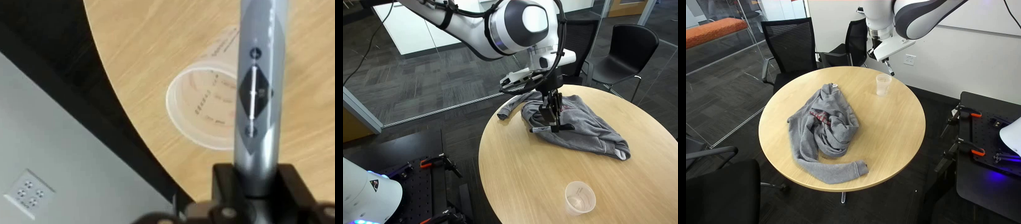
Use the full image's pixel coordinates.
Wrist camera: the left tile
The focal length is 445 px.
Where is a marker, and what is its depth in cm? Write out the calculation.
Pixel: (262, 64)
Endpoints: (237, 69), (283, 72)
Size in pixels = √((283 − 237)² + (72 − 69)²) = 46 px
Actual size ≈ 1.5 cm
Distance = focal length × actual size / size in pixels = 445 × 1.5 / 46 = 14.5 cm
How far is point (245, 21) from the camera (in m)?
0.149
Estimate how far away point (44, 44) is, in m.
1.534
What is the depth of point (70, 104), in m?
1.574
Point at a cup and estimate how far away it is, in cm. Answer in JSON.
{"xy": [201, 107], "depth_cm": 44.5}
